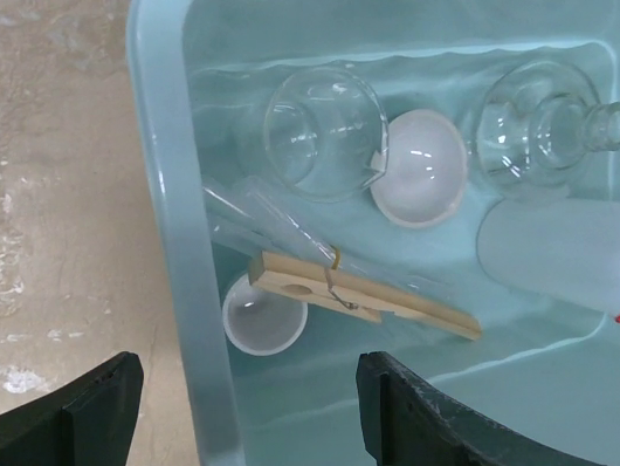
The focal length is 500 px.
Q: Someone directly behind the camera, looking where it looks, wants to face the squeeze bottle seen at x=614, y=257. Should they turn left or right?
A: right
Q: To line the wooden clip up horizontally with the squeeze bottle seen at x=614, y=257 in the image, which way should it slide, left or right?
A: right
Q: Suppose the image is cut in two down the middle and only the right piece is saved. Is the white bowl seen at x=418, y=191 in the saved piece?
A: yes
